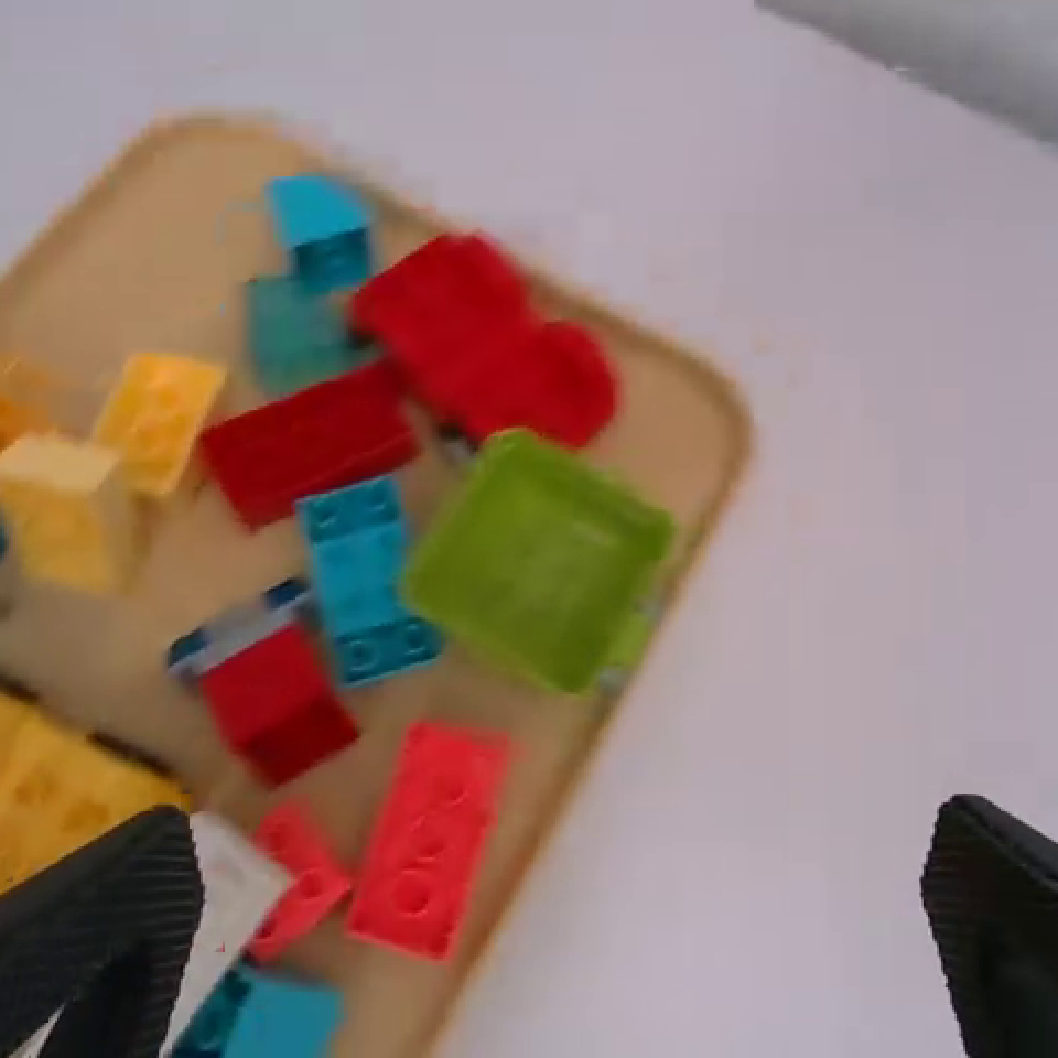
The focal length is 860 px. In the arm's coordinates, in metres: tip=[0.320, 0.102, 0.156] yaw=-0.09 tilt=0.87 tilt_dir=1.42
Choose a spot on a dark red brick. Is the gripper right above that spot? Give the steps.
Dark red brick: pixel (305, 441)
Spot straight below the gripper: (522, 887)
Error right in the image ≈ -0.076 m
Error up in the image ≈ 0.137 m
Image right, in the arm's axes = (cos(yaw), sin(yaw)) = (cos(-0.09), sin(-0.09)) = (0.996, -0.090)
Image up, in the arm's axes = (-sin(yaw), cos(yaw)) = (0.090, 0.996)
Move = error right × image right + error up × image up = -0.076 × (0.996, -0.090) + 0.137 × (0.090, 0.996) = (-0.063, 0.143) m
Goal = tip + move = (0.320, 0.102) + (-0.063, 0.143) = (0.257, 0.245) m
Length of the move = √((-0.063)² + 0.143²) = 0.156 m
Lined up (within 0.02 m)? 0.156 ≥ 0.02, so no
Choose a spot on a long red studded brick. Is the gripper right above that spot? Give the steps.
Long red studded brick: pixel (435, 838)
Spot straight below the gripper: (522, 887)
Error right in the image ≈ -0.027 m
Error up in the image ≈ 0.014 m
Image right, in the arm's axes = (cos(yaw), sin(yaw)) = (cos(-0.09), sin(-0.09)) = (0.996, -0.090)
Image up, in the arm's axes = (-sin(yaw), cos(yaw)) = (0.090, 0.996)
Move = error right × image right + error up × image up = -0.027 × (0.996, -0.090) + 0.014 × (0.090, 0.996) = (-0.026, 0.016) m
Goal = tip + move = (0.320, 0.102) + (-0.026, 0.016) = (0.294, 0.118) m
Length of the move = √((-0.026)² + 0.016²) = 0.031 m
Lined up (within 0.02 m)? 0.031 ≥ 0.02, so no
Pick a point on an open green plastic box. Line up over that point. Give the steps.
Open green plastic box: pixel (538, 563)
Spot straight below the gripper: (522, 887)
Error right in the image ≈ 0.002 m
Error up in the image ≈ 0.096 m
Image right, in the arm's axes = (cos(yaw), sin(yaw)) = (cos(-0.09), sin(-0.09)) = (0.996, -0.090)
Image up, in the arm's axes = (-sin(yaw), cos(yaw)) = (0.090, 0.996)
Move = error right × image right + error up × image up = 0.002 × (0.996, -0.090) + 0.096 × (0.090, 0.996) = (0.011, 0.095) m
Goal = tip + move = (0.320, 0.102) + (0.011, 0.095) = (0.331, 0.197) m
Length of the move = √(0.011² + 0.095²) = 0.096 m
Lined up to begin with (within 0.02 m)? 0.096 ≥ 0.02, so no
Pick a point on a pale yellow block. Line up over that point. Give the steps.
Pale yellow block: pixel (76, 532)
Spot straight below the gripper: (522, 887)
Error right in the image ≈ -0.144 m
Error up in the image ≈ 0.102 m
Image right, in the arm's axes = (cos(yaw), sin(yaw)) = (cos(-0.09), sin(-0.09)) = (0.996, -0.090)
Image up, in the arm's axes = (-sin(yaw), cos(yaw)) = (0.090, 0.996)
Move = error right × image right + error up × image up = -0.144 × (0.996, -0.090) + 0.102 × (0.090, 0.996) = (-0.134, 0.115) m
Goal = tip + move = (0.320, 0.102) + (-0.134, 0.115) = (0.186, 0.217) m
Length of the move = √((-0.134)² + 0.115²) = 0.177 m
Lined up to begin with (within 0.02 m)? 0.177 ≥ 0.02, so no
